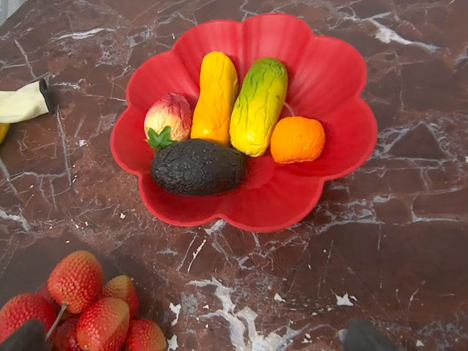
<question>Copying the photo's arrangement of the dark avocado and the small orange at (298, 134) onto a shelf, which side would the dark avocado occupy, left or right?</question>
<answer>left</answer>
<question>If you moved each item into the custom-cut foam slot meant for the other, which would refuse to go in, the red scalloped fruit bowl at (277, 196) or the small orange at (298, 134)?</question>
<answer>the red scalloped fruit bowl</answer>
<question>If the arm swaps the places of the dark avocado and the small orange at (298, 134), which way does the small orange at (298, 134) travel in the image, right or left?</question>
<answer>left</answer>
<question>If the red scalloped fruit bowl at (277, 196) were laid flat and centered on top of the dark avocado, would it overhang the edges?</question>
<answer>yes</answer>
